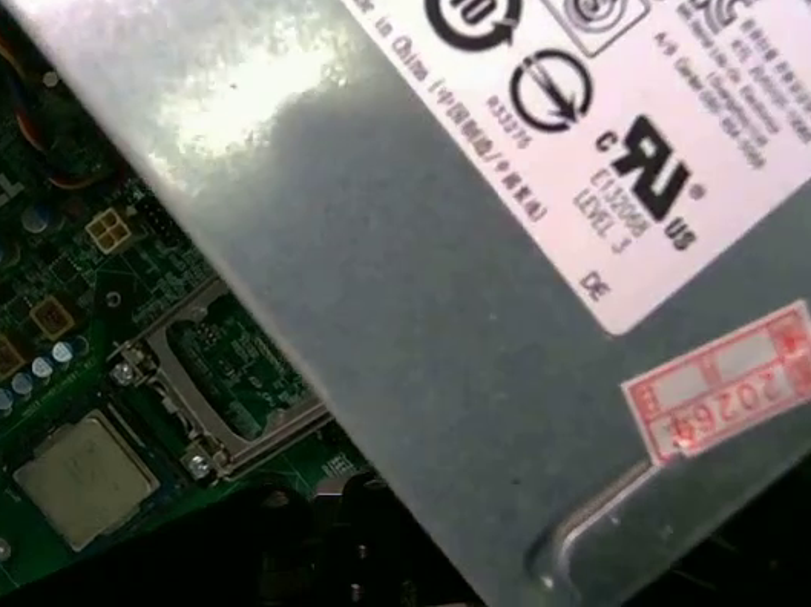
**Question:** For my lab report, what is the width of the cpu at (85, 482)?
**Answer:** The cpu at (85, 482) is approximately 3.3 centimeters in width.

**Question:** What's the length of the vector from the cpu at (85, 482) to the socket at (232, 383)?
**Answer:** Between the cpu at (85, 482) and the socket at (232, 383), the distance is 5.1 centimeters.

**Question:** For this photo, is the grey power-supply box at (499, 178) or the cpu at (85, 482) closer to the camera?
**Answer:** The grey power-supply box at (499, 178) and the cpu at (85, 482) differ in depth, and the closer of them is the grey power-supply box.

